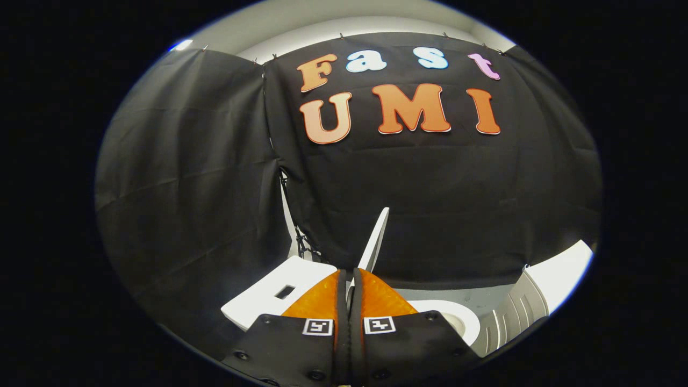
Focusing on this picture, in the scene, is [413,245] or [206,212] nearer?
[206,212]

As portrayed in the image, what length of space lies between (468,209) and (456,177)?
0.224 metres

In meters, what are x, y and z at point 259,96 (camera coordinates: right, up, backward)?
(-0.641, 0.862, -0.931)

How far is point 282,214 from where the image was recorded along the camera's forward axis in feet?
3.991

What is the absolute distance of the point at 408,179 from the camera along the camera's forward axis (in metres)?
0.905

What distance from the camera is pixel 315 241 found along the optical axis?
1377mm

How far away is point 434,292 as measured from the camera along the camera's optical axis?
1.049m

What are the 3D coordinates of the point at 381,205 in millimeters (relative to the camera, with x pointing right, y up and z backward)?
(191, -28, -1011)

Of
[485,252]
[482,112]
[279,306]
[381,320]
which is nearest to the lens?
[381,320]

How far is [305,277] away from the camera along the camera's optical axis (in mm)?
455

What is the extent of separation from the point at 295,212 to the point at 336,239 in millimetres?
393

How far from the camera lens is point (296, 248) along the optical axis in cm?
143.8

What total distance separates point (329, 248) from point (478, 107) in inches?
59.12

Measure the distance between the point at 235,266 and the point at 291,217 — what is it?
2.148 feet

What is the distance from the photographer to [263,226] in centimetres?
101.1

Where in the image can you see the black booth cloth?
(188, 188)

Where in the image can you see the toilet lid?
(376,239)

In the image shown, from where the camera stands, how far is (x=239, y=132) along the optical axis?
827 millimetres

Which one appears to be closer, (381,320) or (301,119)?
(381,320)
